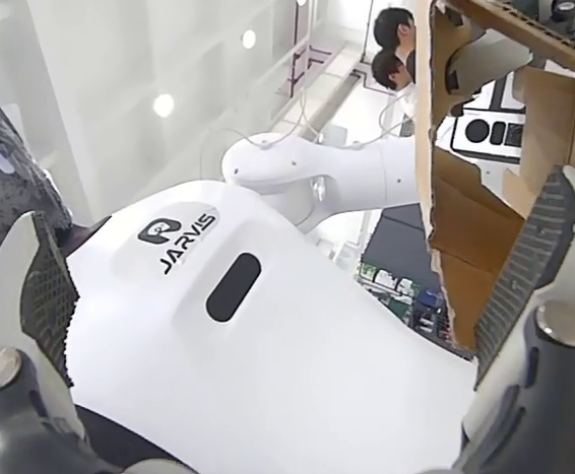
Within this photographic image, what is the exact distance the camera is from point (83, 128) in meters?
4.238

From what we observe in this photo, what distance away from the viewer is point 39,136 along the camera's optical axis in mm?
4050

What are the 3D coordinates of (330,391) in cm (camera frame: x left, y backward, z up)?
(-2.9, -39.2, -12.1)

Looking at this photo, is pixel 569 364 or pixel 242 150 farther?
pixel 242 150

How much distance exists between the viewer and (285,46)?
21.835 feet

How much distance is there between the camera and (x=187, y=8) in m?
4.879

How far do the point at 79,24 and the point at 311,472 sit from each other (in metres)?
4.390

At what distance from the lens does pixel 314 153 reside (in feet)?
2.078

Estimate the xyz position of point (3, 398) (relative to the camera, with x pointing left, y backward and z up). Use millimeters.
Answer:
(44, -78, -25)

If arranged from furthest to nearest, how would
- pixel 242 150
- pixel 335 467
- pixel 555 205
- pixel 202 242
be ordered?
pixel 242 150 → pixel 202 242 → pixel 335 467 → pixel 555 205

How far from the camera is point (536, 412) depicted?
2.89 inches

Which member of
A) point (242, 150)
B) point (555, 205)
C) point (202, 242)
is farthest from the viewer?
point (242, 150)

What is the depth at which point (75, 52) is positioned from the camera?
3953mm

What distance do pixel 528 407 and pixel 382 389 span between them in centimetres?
34.6

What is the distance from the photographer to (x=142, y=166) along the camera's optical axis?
510.7 cm

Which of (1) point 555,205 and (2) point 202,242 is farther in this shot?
(2) point 202,242

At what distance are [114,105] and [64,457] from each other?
16.054 feet

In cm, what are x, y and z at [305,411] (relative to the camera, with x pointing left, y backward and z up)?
(-0.9, -37.9, -13.2)

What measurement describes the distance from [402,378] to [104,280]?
0.256 metres

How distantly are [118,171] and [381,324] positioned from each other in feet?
15.708

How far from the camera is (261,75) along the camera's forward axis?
633.5 centimetres

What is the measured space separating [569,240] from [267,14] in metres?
6.536

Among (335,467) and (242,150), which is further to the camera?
(242,150)
